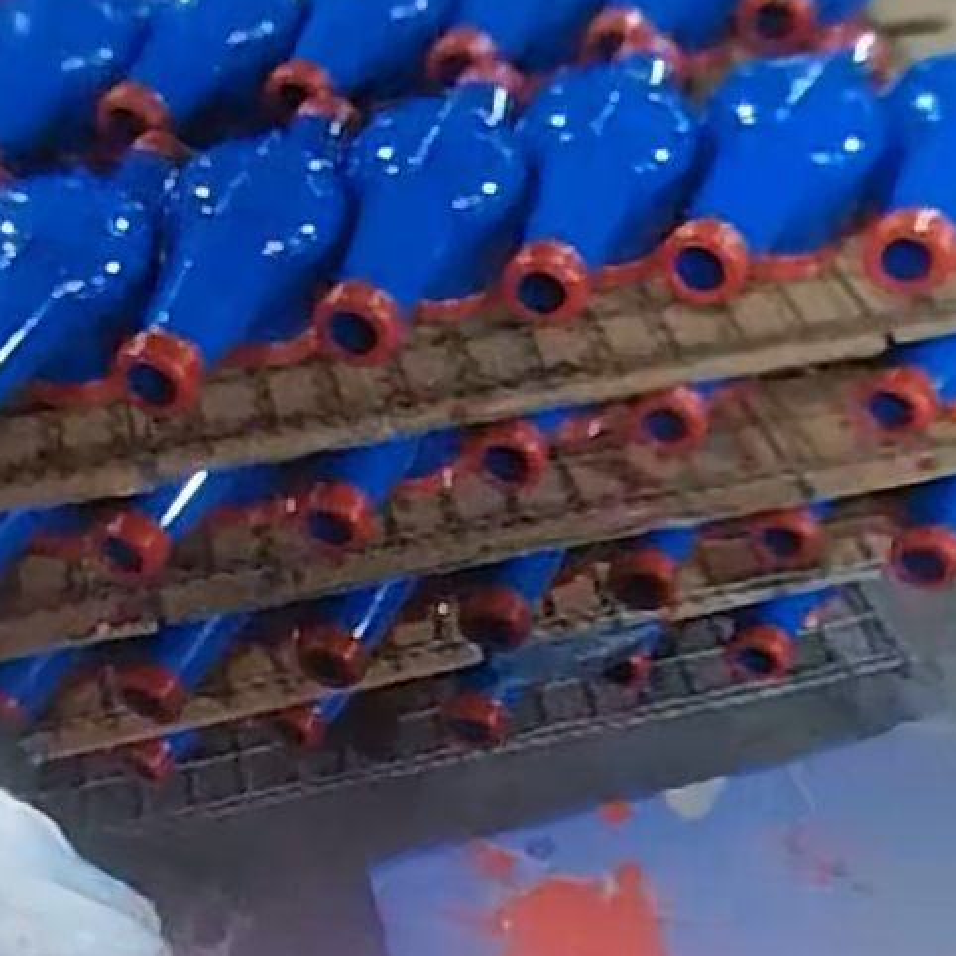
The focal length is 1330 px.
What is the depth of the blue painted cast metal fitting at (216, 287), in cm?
66.4
